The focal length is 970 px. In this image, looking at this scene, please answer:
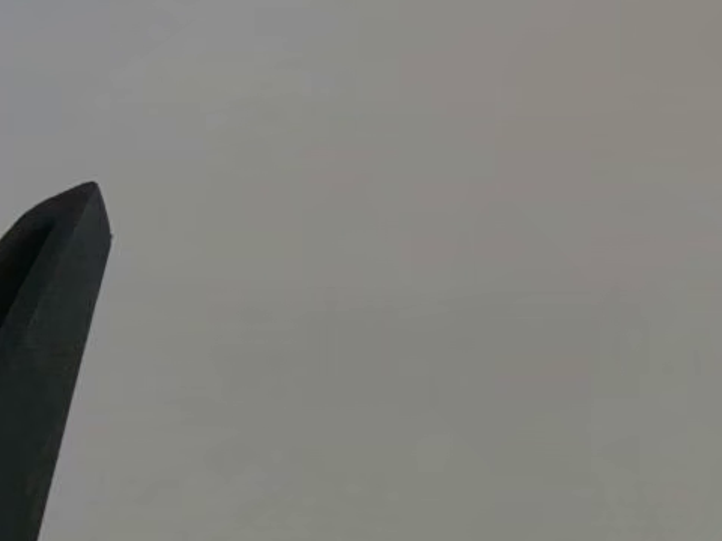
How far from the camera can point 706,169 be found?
0.297 metres

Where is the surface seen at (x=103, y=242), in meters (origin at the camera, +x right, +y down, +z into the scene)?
(-0.032, -0.003, 0.121)

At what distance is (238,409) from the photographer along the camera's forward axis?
22.4 centimetres

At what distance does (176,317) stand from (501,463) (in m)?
0.088

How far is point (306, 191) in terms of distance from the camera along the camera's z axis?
0.282 meters

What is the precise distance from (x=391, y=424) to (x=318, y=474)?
0.070 ft

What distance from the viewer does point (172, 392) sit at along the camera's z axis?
0.746ft

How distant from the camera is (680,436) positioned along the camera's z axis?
0.222 meters

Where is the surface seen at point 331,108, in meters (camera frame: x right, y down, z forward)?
(-0.009, -0.052, 0.314)

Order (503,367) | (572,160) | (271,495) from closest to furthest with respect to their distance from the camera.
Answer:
(271,495)
(503,367)
(572,160)

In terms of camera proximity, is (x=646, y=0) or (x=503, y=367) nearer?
(x=503, y=367)

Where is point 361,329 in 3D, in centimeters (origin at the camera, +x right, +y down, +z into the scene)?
(0.1, 1.5, 24.4)

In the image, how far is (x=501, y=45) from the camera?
348 mm

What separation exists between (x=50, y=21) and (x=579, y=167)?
7.59 inches

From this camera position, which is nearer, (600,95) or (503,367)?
(503,367)

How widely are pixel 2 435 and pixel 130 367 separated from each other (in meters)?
0.146

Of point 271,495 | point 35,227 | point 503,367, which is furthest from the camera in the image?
point 503,367

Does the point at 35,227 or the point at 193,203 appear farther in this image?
the point at 193,203

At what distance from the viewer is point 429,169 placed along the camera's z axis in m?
0.292

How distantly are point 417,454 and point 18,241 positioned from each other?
0.419 ft

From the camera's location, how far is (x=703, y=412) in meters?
0.227

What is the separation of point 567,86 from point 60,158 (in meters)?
0.166

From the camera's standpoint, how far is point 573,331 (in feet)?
0.803
